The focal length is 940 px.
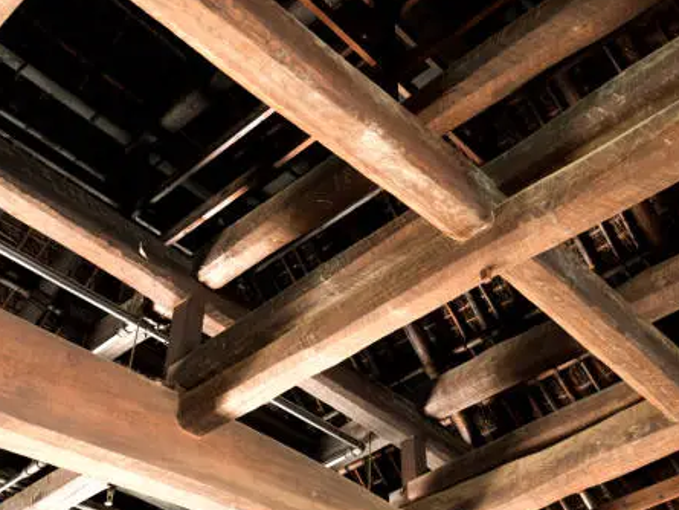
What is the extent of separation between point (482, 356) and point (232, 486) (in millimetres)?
1288

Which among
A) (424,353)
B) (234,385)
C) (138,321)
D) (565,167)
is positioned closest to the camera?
(565,167)

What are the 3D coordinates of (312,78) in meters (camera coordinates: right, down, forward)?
(-0.06, -0.37, 1.99)

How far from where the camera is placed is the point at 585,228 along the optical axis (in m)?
2.26

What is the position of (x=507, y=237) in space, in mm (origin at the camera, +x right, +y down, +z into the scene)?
(415, -43, 2303)

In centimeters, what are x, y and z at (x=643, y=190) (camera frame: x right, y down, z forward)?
(70, -15, 215)

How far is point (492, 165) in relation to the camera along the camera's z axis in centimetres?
256

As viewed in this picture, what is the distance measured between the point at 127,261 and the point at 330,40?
1030 millimetres

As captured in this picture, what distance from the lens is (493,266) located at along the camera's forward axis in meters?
2.34

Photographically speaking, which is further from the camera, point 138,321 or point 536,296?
point 138,321

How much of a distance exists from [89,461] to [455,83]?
1500 mm

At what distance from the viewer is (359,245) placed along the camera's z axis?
104 inches

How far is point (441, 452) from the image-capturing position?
388 cm

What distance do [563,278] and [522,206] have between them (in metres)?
0.27

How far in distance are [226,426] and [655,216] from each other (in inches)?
73.8

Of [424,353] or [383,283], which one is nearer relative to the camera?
[383,283]

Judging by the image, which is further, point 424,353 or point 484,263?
point 424,353

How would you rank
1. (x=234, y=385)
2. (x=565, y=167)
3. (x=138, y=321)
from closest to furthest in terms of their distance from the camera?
(x=565, y=167) → (x=234, y=385) → (x=138, y=321)

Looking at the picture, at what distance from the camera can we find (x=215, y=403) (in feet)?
9.17

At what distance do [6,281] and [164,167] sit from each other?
0.83 m

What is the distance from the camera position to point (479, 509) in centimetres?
333

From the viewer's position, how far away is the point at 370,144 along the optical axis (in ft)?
6.91

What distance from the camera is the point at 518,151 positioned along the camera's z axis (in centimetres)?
249
